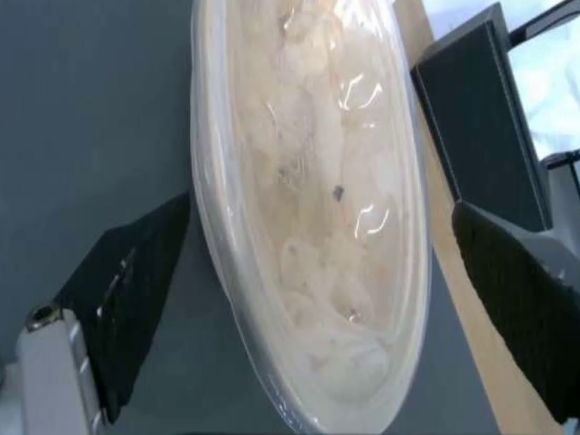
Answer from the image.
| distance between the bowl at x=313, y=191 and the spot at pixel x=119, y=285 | 0.11 meters |
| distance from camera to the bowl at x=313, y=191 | 0.18 meters |
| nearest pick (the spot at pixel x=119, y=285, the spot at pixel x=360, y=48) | the spot at pixel x=119, y=285 |
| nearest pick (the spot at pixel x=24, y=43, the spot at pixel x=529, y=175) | the spot at pixel x=24, y=43 |
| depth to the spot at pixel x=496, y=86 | 0.36 meters |
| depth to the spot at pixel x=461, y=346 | 0.35 meters |
